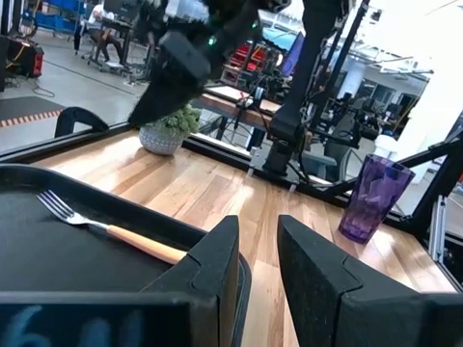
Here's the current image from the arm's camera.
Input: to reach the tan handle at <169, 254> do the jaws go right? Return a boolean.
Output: false
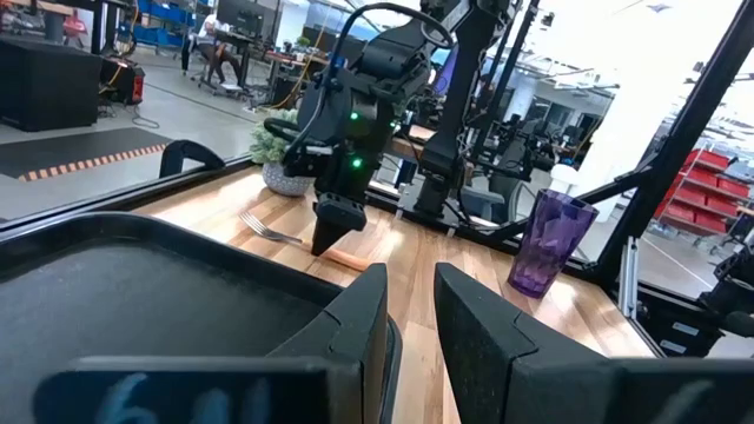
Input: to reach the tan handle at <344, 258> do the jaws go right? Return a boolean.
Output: false
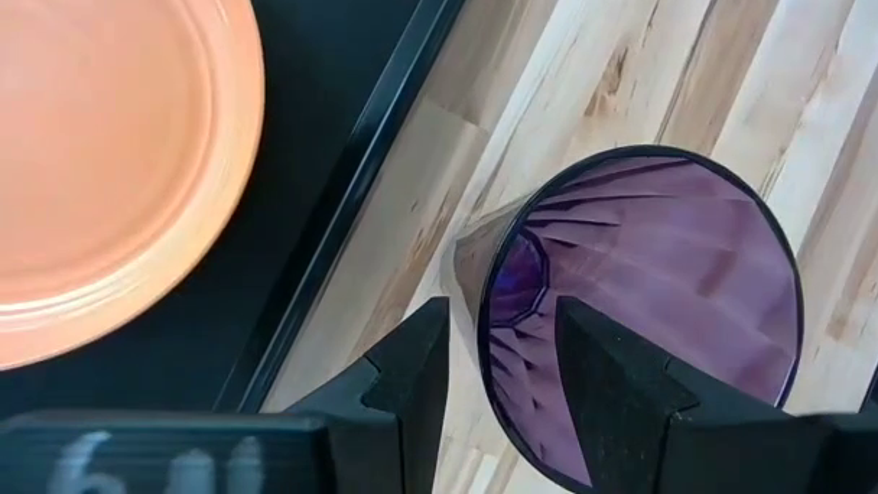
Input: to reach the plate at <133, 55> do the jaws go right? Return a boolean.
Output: false
